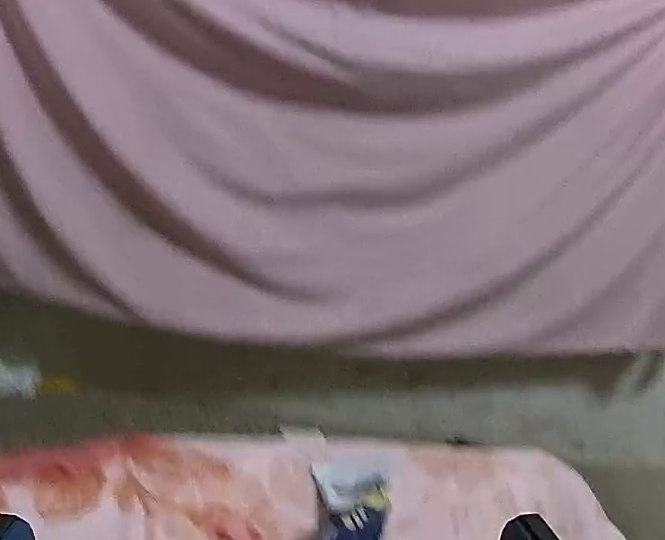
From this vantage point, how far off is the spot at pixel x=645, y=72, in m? The camera is 0.992 metres from the spot at pixel x=645, y=72.
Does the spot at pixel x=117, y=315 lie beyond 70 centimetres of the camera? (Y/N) Y
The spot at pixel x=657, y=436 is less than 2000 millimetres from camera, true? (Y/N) Y
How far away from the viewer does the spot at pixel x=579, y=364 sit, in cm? Roughly 123.6 centimetres.
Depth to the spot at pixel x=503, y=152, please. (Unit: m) 1.020 metres or so.
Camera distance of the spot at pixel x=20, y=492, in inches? I'd say 8.3 inches.
